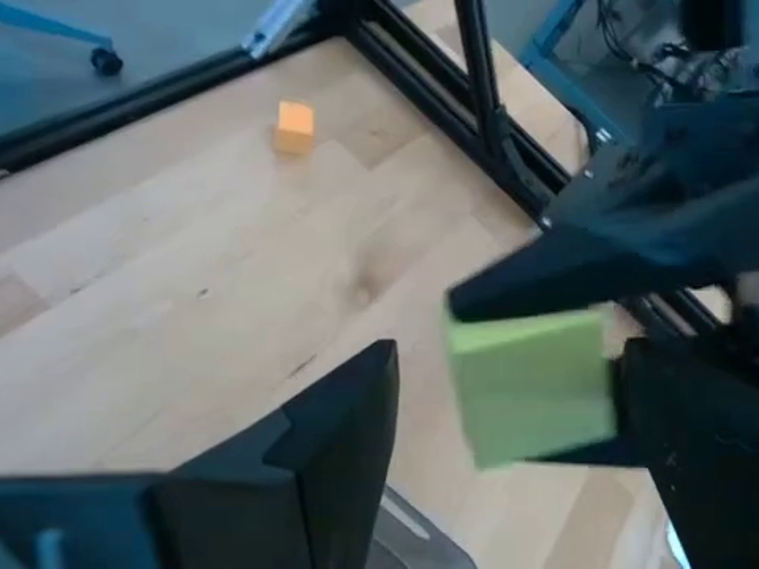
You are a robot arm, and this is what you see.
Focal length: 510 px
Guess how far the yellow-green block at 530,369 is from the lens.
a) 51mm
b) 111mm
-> b
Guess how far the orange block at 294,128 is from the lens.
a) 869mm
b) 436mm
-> b
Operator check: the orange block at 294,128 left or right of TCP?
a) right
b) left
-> b
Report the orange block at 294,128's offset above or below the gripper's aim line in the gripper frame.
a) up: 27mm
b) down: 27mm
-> a
